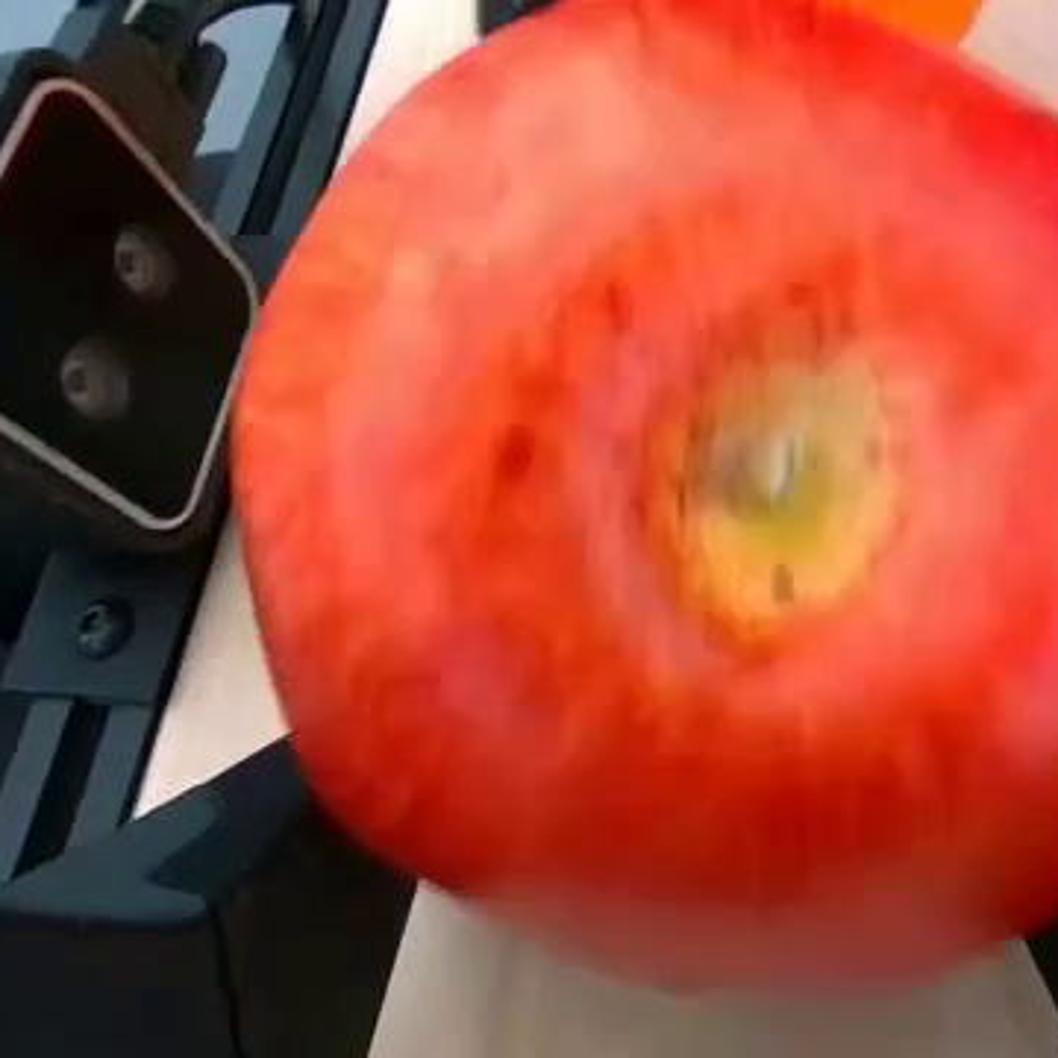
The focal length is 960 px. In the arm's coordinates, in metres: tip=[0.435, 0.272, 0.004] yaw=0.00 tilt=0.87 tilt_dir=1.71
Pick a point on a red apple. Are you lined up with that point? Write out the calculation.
Red apple: at (756, 474)
Where the gripper would land if lowered vertically: (721, 698)
Error right in the picture ≈ 0.007 m
Error up in the picture ≈ -0.004 m
Picture right, in the arm's axes = (cos(yaw), sin(yaw)) = (cos(0.00), sin(0.00)) = (1.000, 0.000)
Picture up, in the arm's axes = (-sin(yaw), cos(yaw)) = (0.000, 1.000)
Move = error right × picture right + error up × picture up = 0.007 × (1.000, 0.000) + (-0.004) × (0.000, 1.000) = (0.007, -0.004) m
New position = tip + move = (0.435, 0.272) + (0.007, -0.004) = (0.442, 0.268) m
Distance to move = √(0.007² + (-0.004)²) = 0.008 m
Lined up (within 0.02 m)? 0.008 < 0.02, so yes
